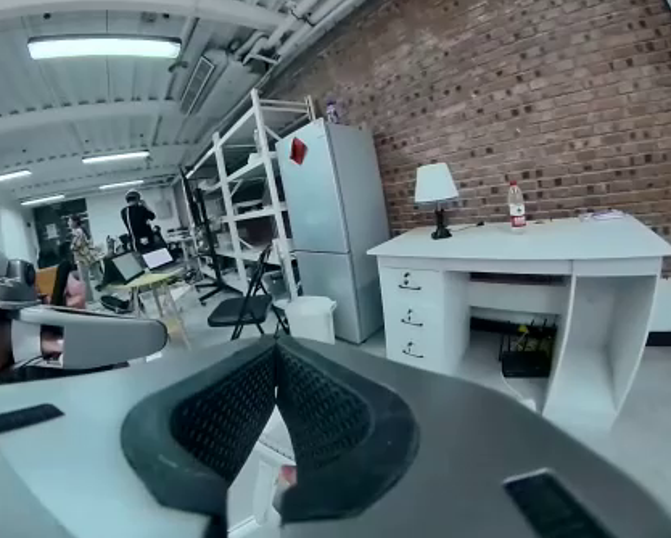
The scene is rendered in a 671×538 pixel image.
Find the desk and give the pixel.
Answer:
[530, 244]

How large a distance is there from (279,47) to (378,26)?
0.951 m

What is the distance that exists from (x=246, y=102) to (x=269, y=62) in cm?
91.6

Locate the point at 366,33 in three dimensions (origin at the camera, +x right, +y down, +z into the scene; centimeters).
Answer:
(34.3, -175.3, 134.7)

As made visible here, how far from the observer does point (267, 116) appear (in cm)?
172.7

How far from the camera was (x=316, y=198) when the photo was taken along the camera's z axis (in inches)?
59.29

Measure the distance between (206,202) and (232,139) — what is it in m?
1.438

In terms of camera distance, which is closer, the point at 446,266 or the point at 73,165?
the point at 446,266

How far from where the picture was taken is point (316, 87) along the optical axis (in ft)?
6.044

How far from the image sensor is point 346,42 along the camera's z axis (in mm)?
1476

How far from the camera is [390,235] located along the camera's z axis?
191.4 cm

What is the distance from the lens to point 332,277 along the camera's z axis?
1646mm

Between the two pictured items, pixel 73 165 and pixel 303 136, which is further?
pixel 73 165

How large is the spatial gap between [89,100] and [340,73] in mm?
3124

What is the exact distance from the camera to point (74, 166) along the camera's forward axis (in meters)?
2.641

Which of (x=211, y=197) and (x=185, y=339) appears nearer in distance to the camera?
(x=185, y=339)

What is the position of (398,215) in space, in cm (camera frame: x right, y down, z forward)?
(48.0, -39.2, 181.5)

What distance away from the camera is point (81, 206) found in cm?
305.2
